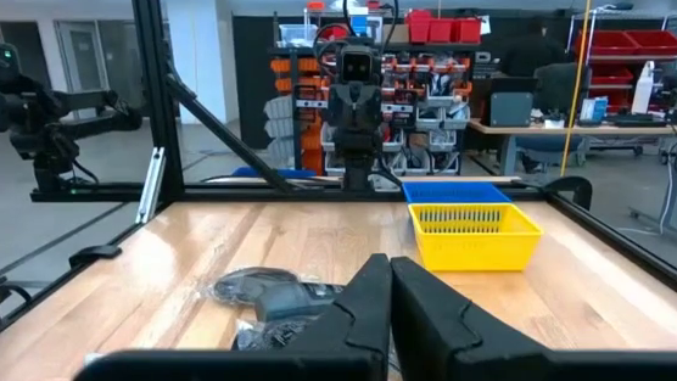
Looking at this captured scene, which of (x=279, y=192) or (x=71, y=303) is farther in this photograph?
(x=279, y=192)

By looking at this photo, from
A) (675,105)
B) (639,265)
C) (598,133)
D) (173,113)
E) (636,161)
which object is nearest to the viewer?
(639,265)

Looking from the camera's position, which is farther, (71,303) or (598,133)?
(598,133)

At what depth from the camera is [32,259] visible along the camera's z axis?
2.043 m

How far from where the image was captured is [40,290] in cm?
44.9

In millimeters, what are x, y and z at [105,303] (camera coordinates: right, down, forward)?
(-247, 120, 424)

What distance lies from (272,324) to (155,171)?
1.492ft

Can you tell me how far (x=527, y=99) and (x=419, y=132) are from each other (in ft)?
1.732

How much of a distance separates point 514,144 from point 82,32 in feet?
12.742

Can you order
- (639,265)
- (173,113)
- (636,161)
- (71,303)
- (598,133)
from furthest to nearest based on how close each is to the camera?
(636,161), (598,133), (173,113), (639,265), (71,303)

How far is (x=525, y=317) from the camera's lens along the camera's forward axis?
38.8 centimetres

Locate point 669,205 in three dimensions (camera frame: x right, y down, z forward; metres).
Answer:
(1.843, 0.081, 2.171)

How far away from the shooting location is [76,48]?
3775mm

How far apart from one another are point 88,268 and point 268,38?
3.211 metres

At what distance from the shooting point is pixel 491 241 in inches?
17.85

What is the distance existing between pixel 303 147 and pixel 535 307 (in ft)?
6.923

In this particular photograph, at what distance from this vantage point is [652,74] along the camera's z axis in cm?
215.9

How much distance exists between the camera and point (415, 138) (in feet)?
6.740

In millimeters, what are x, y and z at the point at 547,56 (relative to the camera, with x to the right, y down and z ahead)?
(1417, -907, 2696)

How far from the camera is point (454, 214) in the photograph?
1.776 feet

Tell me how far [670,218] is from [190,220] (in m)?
2.599

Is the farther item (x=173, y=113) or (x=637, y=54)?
(x=637, y=54)

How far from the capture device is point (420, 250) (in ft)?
1.655
